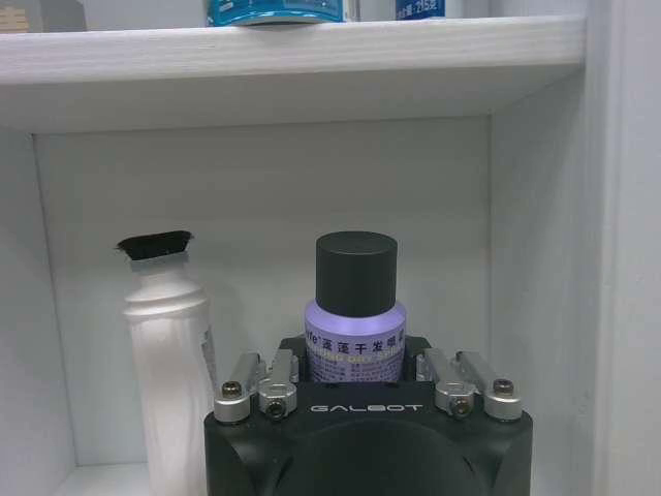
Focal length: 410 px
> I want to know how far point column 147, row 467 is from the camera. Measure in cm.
25.4cm
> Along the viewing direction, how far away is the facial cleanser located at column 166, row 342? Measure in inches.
7.3in
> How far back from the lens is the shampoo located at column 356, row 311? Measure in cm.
15.9cm
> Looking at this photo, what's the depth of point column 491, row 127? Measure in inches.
9.6in
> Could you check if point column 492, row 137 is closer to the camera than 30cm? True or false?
true
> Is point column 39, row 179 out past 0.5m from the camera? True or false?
false
